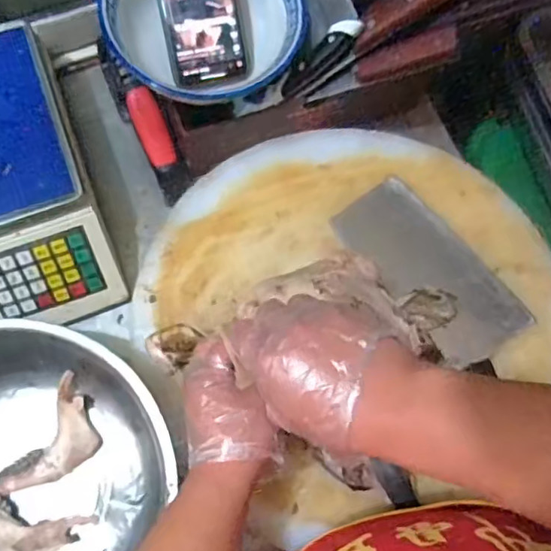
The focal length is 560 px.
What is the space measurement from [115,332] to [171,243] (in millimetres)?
113

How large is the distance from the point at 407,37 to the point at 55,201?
1.210 ft

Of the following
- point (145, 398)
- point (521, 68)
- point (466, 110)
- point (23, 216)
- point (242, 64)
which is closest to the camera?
point (145, 398)

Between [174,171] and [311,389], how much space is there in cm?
36.6

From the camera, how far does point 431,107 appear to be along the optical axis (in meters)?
0.69

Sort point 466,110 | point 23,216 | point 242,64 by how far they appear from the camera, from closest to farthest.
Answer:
1. point 23,216
2. point 242,64
3. point 466,110

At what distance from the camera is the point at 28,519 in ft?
1.74

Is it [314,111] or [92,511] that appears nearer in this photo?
[92,511]

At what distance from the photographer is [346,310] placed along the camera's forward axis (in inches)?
14.64

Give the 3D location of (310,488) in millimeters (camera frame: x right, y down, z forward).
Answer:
(32, 204, 532)

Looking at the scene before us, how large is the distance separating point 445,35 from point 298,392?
37.9 centimetres

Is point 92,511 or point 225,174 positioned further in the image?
point 225,174

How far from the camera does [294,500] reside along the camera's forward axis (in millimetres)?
531

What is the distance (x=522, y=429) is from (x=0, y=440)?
0.50 metres

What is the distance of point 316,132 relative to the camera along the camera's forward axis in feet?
2.16

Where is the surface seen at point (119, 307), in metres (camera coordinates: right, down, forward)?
(-0.172, 0.035, 0.600)

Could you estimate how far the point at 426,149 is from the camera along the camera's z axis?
661 mm

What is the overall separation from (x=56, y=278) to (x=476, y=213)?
18.03 inches

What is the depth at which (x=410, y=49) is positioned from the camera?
56.2cm

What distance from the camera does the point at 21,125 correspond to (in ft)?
1.80

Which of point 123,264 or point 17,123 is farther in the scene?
point 123,264

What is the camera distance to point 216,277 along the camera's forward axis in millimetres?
602

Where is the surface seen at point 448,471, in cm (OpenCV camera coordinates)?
(9.2, 10.7, 31.1)
